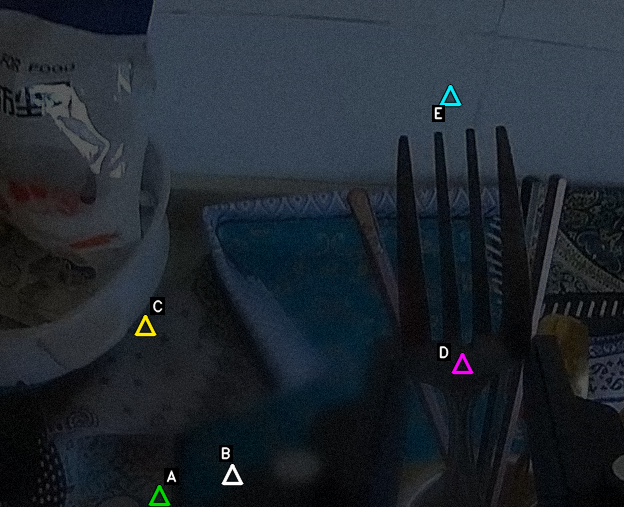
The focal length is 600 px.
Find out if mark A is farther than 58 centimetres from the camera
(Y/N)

N

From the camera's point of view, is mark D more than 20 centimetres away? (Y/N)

N

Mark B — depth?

33.3 centimetres

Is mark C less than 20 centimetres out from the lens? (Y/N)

N

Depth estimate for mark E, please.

37.4 centimetres

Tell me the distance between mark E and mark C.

25.2 centimetres

